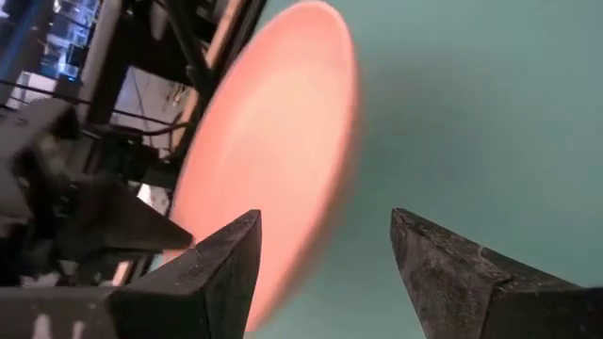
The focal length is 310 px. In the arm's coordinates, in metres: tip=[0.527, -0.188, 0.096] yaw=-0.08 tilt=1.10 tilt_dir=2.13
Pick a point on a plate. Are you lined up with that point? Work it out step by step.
Plate: pixel (273, 161)
Going straight down, the gripper lands at: (332, 225)
Offset right in the image ≈ -0.064 m
Offset up in the image ≈ 0.056 m
Image right, in the arm's axes = (cos(yaw), sin(yaw)) = (cos(-0.08), sin(-0.08)) = (0.997, -0.080)
Image up, in the arm's axes = (-sin(yaw), cos(yaw)) = (0.080, 0.997)
Move = offset right × image right + offset up × image up = -0.064 × (0.997, -0.080) + 0.056 × (0.080, 0.997) = (-0.059, 0.061) m
Goal = tip + move = (0.527, -0.188) + (-0.059, 0.061) = (0.468, -0.127) m
Length of the move = √((-0.059)² + 0.061²) = 0.085 m
Lined up (within 0.02 m)? 0.085 ≥ 0.02, so no
